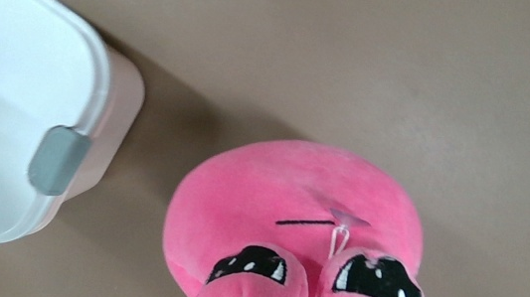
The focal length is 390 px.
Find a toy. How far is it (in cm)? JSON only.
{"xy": [289, 202], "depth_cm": 21.7}
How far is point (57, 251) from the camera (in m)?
0.562
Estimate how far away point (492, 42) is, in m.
0.437
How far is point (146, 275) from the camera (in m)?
0.552
